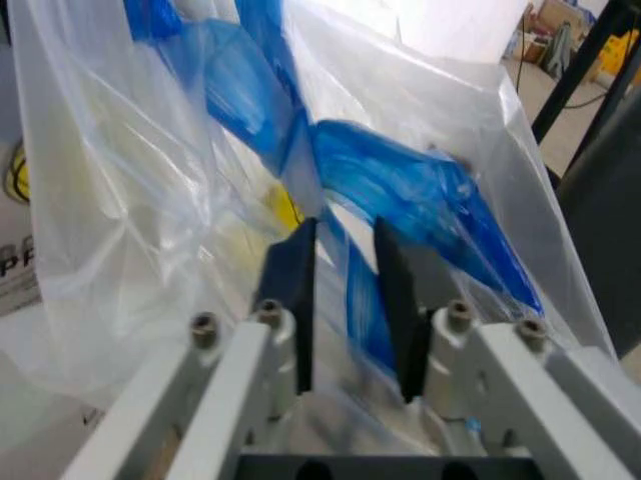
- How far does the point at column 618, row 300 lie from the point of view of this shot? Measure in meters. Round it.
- The depth is 0.49 meters.
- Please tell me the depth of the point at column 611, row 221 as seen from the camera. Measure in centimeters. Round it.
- Roughly 48 centimeters.
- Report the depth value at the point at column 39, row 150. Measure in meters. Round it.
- That's 0.21 meters.
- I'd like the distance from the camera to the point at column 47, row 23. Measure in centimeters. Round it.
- Roughly 18 centimeters from the viewpoint.
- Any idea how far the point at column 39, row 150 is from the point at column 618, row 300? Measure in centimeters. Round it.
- roughly 70 centimeters
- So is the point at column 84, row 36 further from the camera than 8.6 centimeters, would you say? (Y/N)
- Y
